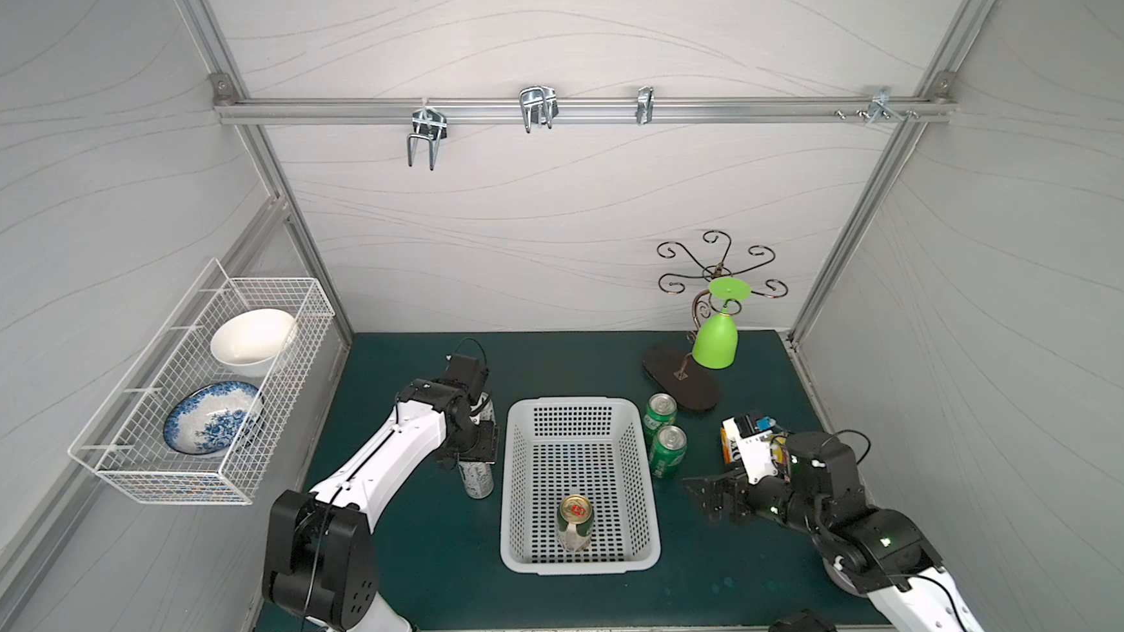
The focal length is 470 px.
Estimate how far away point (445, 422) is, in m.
0.610
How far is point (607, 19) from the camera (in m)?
0.750
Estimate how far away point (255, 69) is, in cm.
80.3
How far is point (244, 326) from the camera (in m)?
0.725
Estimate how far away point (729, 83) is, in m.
0.820
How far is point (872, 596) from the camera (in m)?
0.487
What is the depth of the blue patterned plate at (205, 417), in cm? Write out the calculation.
True span ≈ 10.5 cm
Edge pixels: (187, 453), (223, 381)
Span in the image = √((223 − 187)² + (453 − 381)²) = 80 px
Distance = focal length × true span ÷ span in the image = 470 × 10.5 ÷ 80 = 61.7 cm
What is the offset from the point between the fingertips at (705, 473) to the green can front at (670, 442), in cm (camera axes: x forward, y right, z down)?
18.1, -1.0, -2.4
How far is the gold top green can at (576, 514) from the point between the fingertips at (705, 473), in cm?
22.8
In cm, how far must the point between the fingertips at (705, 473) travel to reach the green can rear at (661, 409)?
24.6
